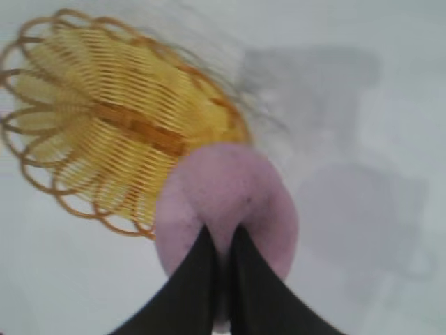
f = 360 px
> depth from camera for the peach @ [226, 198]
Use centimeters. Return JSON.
{"result_cm": 11.9}
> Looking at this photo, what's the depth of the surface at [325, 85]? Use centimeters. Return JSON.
{"result_cm": 22.7}
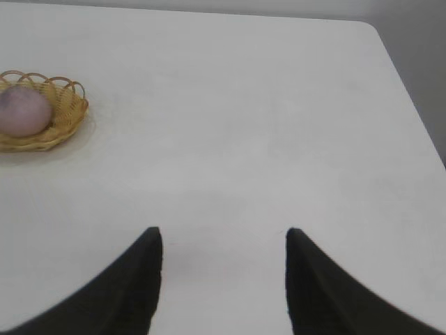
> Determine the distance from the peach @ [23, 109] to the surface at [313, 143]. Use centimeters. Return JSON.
{"result_cm": 36.1}
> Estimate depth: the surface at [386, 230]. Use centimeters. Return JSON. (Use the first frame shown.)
{"result_cm": 23.2}
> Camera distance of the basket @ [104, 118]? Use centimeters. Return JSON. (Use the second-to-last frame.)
{"result_cm": 25.4}
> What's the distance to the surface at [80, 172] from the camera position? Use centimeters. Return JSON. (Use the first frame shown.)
{"result_cm": 24.8}
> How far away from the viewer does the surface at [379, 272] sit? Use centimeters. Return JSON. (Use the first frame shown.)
{"result_cm": 23.7}
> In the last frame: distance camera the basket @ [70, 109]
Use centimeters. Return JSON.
{"result_cm": 47.3}
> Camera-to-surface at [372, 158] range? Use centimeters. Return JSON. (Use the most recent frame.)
{"result_cm": 46.6}
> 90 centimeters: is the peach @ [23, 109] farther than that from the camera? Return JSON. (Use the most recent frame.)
{"result": false}
